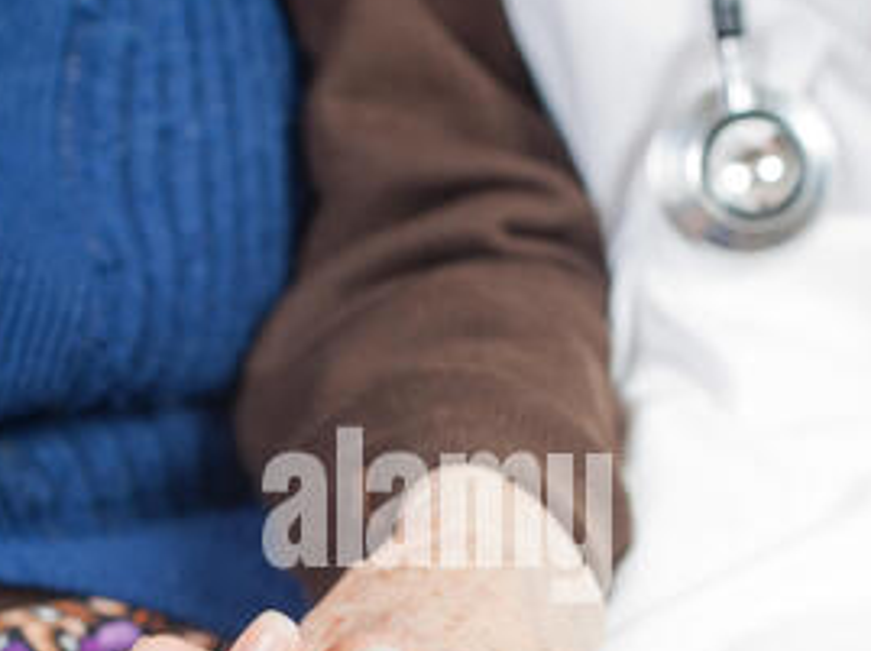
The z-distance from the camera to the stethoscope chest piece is 604 mm.
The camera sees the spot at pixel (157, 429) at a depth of 639 mm.
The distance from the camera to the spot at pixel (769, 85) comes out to 613 mm.
